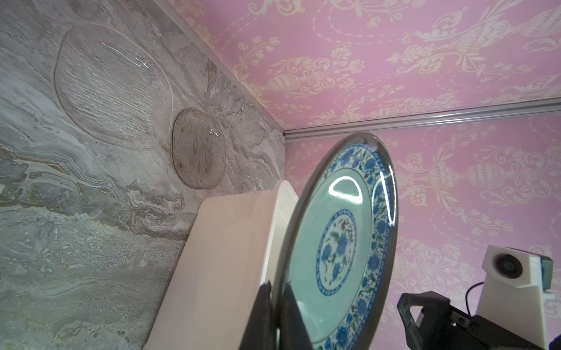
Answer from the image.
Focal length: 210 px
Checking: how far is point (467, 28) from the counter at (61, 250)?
approx 74.1 centimeters

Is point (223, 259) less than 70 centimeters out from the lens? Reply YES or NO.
YES

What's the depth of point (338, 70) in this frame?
55.5 centimeters from the camera.

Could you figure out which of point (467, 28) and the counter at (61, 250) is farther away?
Point (467, 28) is the more distant one.

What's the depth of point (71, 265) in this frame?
Depth: 23.1 centimeters.

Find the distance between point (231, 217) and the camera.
Somewhere near 36.2 centimeters.

